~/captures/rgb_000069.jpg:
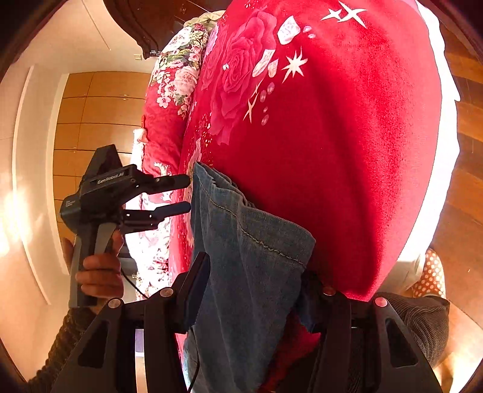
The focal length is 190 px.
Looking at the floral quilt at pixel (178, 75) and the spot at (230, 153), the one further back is the floral quilt at pixel (178, 75).
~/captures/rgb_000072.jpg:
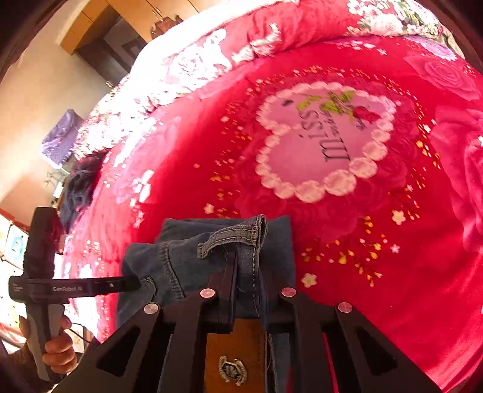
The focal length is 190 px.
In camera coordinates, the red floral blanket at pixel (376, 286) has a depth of 11.5 centimetres.
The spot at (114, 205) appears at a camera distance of 39.7 centimetres.
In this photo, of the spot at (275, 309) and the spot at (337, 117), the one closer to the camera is the spot at (275, 309).
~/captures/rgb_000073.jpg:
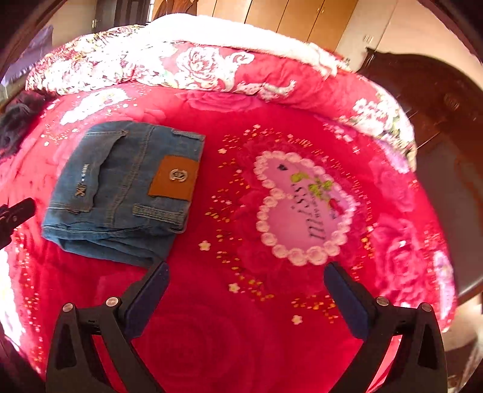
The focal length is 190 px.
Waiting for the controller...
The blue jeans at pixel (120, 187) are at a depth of 19.0 centimetres.
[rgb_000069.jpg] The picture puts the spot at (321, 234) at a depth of 9.4 centimetres.
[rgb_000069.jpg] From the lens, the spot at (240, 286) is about 13.3 centimetres away.
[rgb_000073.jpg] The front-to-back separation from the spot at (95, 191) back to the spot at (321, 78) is 25.1 centimetres.
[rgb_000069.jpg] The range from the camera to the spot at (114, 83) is 172.3 centimetres.
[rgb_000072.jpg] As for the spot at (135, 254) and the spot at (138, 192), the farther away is the spot at (138, 192).
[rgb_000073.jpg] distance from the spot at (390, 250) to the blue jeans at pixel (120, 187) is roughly 49.2 centimetres
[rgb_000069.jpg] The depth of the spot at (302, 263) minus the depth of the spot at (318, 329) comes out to 2.7 centimetres.
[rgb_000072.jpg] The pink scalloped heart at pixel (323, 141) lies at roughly 20.1 centimetres from the camera.
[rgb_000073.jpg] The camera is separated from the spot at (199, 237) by 23.3 centimetres.
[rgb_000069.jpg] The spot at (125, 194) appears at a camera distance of 18.2 centimetres.
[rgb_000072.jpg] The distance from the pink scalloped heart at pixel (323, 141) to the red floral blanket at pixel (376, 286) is 16.9 centimetres.
